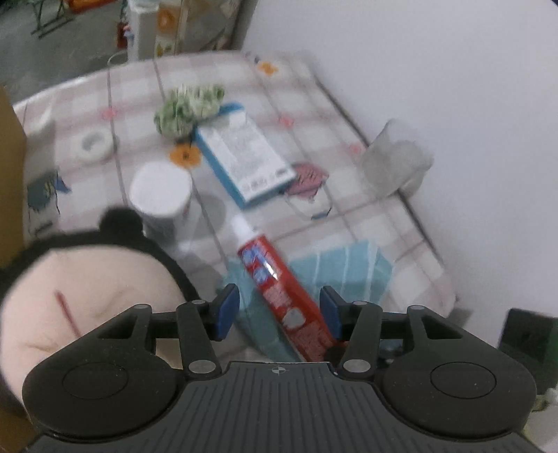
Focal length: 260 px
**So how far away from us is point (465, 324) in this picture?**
about 31.6cm

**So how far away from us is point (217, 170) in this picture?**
about 25.8cm

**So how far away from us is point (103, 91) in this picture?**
about 25.5cm

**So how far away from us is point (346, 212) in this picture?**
about 30.2cm

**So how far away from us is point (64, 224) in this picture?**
about 18.9cm

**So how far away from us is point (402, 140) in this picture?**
about 29.5cm

